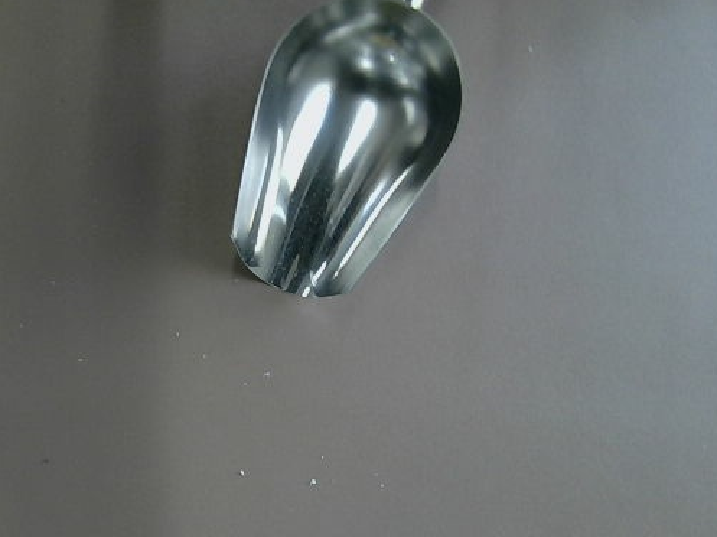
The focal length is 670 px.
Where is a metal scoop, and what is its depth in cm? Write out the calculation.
Position in the image: (358, 101)
Edge pixels: (254, 115), (436, 165)
Apparent size = √((436 - 254)² + (165 - 115)²) = 189 px
Physical size ≈ 9.2 cm
Distance from the camera = focal length × physical size / apparent size = 670 × 9.2 / 189 = 32.6 cm
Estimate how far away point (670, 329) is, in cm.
36.7
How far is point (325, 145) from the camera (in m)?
0.34
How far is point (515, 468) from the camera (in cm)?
36.7
